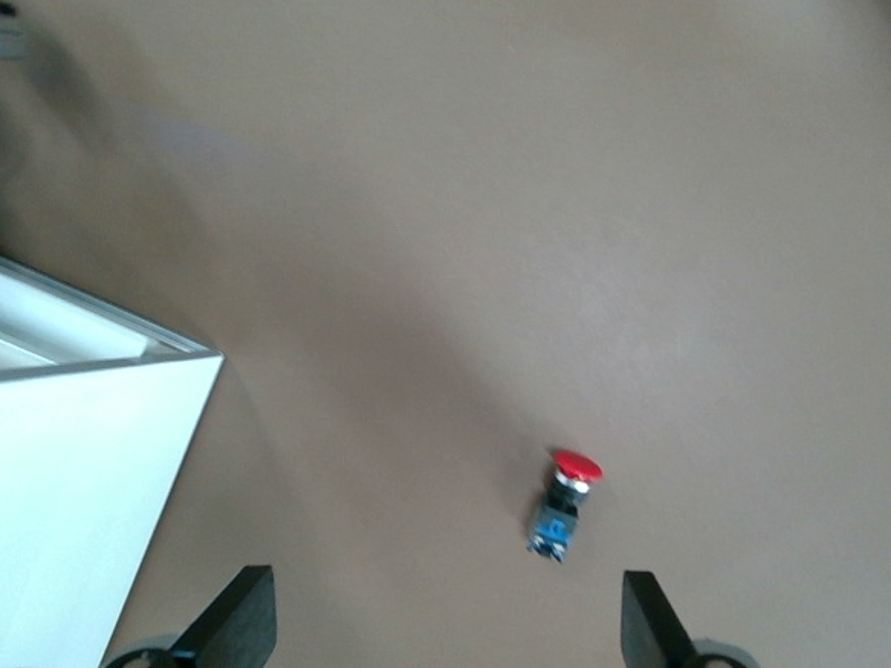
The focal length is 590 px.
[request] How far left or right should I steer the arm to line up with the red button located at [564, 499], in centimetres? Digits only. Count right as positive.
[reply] 6.8
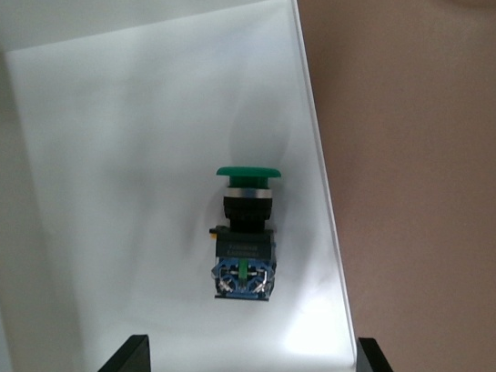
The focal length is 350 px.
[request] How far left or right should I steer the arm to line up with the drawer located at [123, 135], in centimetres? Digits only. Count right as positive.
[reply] -9.6
